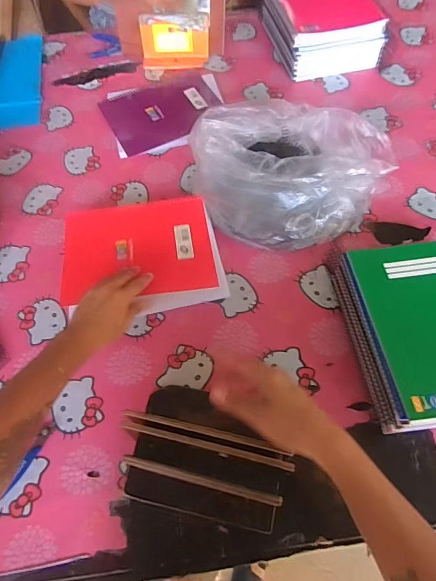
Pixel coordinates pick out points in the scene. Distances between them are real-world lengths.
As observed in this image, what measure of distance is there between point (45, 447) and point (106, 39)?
1.019m

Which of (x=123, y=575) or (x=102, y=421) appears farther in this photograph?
(x=102, y=421)

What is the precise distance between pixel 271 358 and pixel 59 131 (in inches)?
27.42

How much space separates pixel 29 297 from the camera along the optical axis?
0.678 metres

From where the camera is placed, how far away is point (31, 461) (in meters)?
0.545

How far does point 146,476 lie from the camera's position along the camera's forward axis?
54.7 cm

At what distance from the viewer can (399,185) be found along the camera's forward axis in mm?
792

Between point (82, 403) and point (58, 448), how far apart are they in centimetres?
6.8

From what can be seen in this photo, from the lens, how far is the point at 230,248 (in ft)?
2.380

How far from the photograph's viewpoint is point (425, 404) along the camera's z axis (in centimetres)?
52.0

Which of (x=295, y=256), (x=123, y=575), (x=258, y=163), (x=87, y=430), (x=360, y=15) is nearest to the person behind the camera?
(x=123, y=575)

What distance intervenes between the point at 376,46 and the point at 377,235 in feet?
1.636

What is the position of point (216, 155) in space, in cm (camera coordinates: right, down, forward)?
(-0.4, -21.6, 63.9)

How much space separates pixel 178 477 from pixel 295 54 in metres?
0.890

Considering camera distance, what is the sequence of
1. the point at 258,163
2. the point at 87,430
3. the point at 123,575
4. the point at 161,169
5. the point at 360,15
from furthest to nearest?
1. the point at 360,15
2. the point at 161,169
3. the point at 258,163
4. the point at 87,430
5. the point at 123,575

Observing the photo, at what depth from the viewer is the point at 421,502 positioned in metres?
0.550

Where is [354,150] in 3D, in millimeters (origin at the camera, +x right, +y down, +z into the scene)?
(227, -235, 690)

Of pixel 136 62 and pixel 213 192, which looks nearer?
pixel 213 192

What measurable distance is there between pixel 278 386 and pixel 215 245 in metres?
0.347

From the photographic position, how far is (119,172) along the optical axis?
0.817m

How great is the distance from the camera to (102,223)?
2.288 ft

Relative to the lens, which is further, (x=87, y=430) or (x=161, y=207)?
(x=161, y=207)

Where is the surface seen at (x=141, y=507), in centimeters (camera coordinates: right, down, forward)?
(-10.4, 29.1, 52.9)
